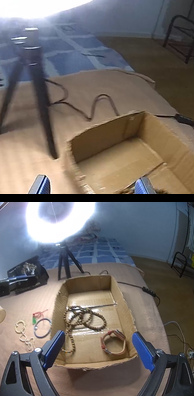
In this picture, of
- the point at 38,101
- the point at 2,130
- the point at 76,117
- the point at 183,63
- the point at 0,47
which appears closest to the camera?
the point at 38,101

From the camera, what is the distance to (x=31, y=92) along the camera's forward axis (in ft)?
1.438

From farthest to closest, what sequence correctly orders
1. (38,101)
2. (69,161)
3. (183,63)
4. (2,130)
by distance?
(183,63) > (2,130) > (38,101) > (69,161)

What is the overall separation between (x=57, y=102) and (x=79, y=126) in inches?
3.11

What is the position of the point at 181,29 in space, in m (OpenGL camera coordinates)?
(0.794, 0.663, -1.700)

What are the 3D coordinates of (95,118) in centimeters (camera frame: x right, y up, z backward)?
(-0.4, -4.3, -40.1)

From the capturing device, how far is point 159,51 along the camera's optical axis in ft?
5.836

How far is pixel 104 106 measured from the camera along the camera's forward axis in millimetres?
436

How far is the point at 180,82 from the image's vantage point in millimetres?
1349

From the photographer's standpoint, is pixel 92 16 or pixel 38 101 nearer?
pixel 38 101

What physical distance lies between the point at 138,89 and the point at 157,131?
20.5 cm

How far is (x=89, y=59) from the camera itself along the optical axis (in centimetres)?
63.7

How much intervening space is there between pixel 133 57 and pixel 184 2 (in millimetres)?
1134

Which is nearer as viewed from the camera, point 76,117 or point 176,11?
point 76,117

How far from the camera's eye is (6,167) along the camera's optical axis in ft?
0.911

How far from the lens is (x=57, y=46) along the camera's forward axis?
691 millimetres

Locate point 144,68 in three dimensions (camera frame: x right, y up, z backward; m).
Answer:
(0.345, 0.213, -1.413)

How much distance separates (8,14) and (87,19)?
5.162ft

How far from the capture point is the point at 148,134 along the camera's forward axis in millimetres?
348

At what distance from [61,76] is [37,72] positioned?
235 mm

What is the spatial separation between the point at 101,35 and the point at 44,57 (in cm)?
130.9

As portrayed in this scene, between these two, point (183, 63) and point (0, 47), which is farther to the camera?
point (183, 63)

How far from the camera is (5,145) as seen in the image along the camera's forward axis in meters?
0.312
